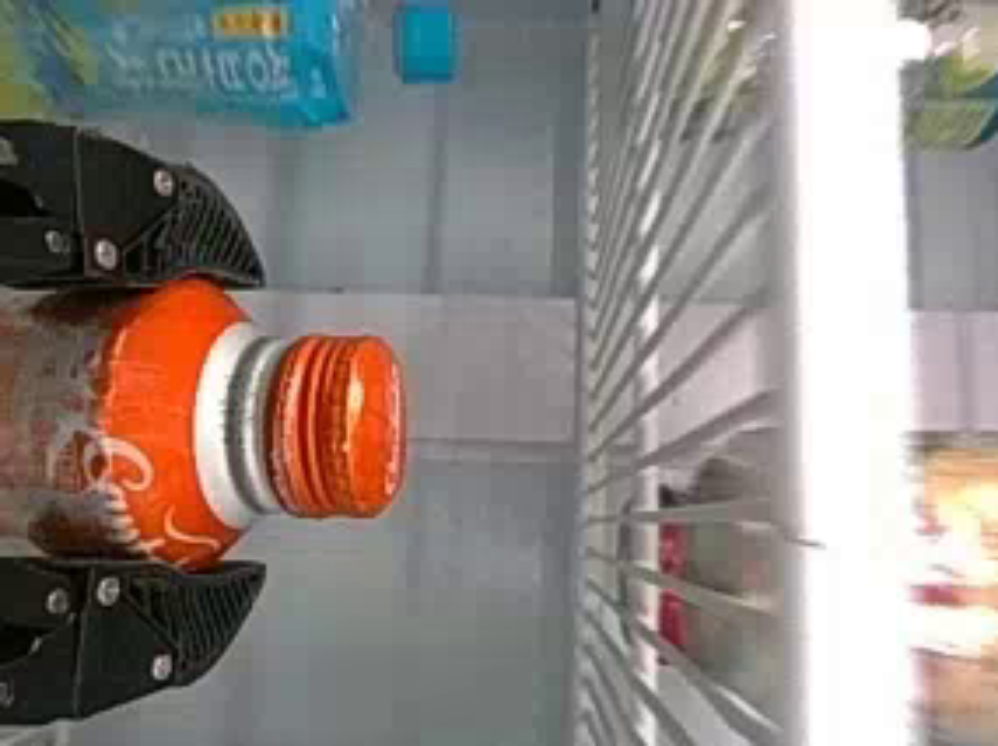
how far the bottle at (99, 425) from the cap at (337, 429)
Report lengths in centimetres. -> 4.2 cm
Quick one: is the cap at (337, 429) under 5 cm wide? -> Yes
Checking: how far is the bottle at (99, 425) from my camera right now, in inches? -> 5.3 in
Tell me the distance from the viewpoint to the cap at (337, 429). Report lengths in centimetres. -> 14.8 cm
